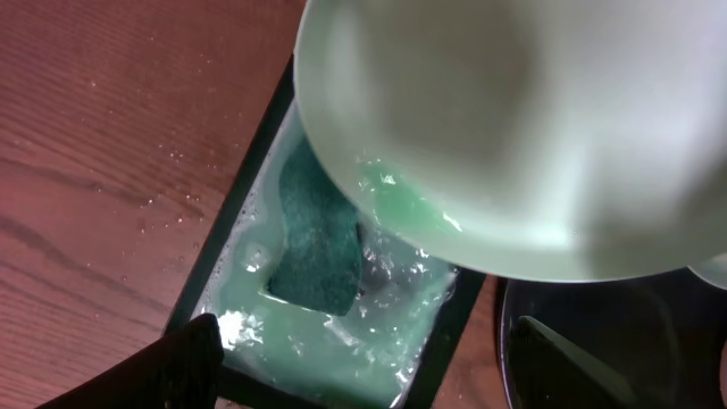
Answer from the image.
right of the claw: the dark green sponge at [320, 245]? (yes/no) No
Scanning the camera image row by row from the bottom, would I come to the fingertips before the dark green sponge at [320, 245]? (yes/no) Yes
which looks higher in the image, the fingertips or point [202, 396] The fingertips
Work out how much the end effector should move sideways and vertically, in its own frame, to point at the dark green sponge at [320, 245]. 1.3 inches to the left and 3.1 inches down
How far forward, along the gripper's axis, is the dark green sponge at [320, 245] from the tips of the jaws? 6.5 inches
